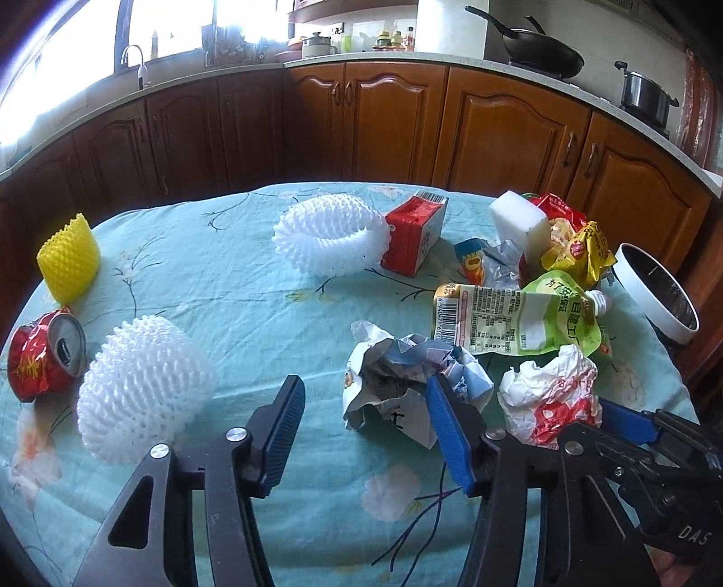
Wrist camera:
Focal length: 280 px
Input: Camera distance of point column 294, row 400? Tell me briefly.
Output: Approximately 10.3 centimeters.
Input: Which is nearer to us in this shot, point column 190, row 216 or the crumpled blue-and-white paper ball? Tell me briefly. Answer 'NOT_FOUND' if you can't see it.
Output: Looks like the crumpled blue-and-white paper ball.
Input: Locate the teal tablecloth and estimate the distance from the camera (centimetres). Answer 'NOT_FOUND' if you can't see it.
Output: column 235, row 316, 20.5 centimeters
Input: Where in the image can you see a red carton? Answer 'NOT_FOUND' if you can't see it.
Output: column 414, row 239
Input: From this vantage point, how far off is point column 250, row 203? Tell me briefly.
Output: 34.5 centimeters, roughly.
Input: Give the pixel coordinates of a green pouch. Answer 'NOT_FOUND' if you can't see it.
Output: column 520, row 321
